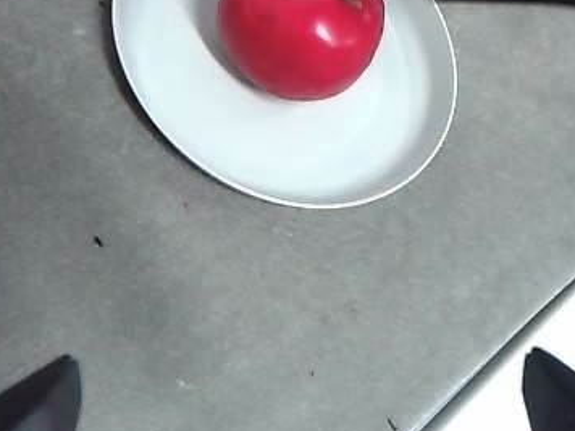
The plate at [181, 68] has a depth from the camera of 365 mm.
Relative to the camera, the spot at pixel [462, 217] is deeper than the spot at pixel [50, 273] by 82 mm.
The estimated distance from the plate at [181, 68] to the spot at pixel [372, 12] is 98 mm.
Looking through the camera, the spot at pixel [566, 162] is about 436 mm away.
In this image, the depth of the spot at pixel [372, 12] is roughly 358 mm.
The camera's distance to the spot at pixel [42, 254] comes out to 317 mm.
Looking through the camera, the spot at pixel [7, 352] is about 299 mm away.
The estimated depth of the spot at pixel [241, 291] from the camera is 341 mm.
